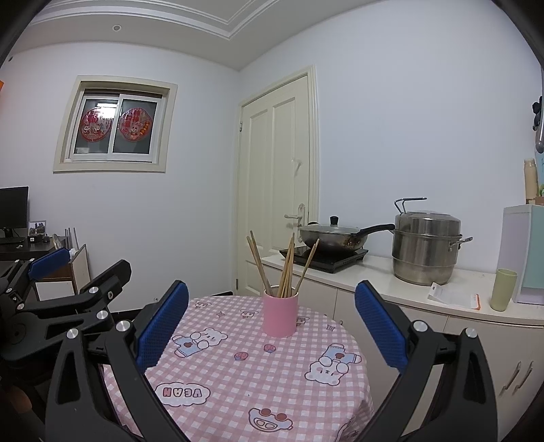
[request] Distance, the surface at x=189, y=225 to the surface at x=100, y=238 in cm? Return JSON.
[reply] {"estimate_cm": 81}
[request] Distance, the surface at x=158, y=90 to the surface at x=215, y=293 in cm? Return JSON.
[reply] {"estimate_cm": 202}
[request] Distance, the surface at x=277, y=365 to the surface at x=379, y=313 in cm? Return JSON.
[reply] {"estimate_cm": 35}
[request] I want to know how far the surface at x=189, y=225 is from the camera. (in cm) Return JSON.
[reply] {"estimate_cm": 176}
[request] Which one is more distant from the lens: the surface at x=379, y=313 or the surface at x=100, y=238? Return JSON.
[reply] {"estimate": "surface at x=100, y=238"}
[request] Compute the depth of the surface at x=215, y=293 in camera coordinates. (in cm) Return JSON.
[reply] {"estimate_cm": 196}
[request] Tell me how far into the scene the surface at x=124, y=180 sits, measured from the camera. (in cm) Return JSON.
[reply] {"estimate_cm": 135}
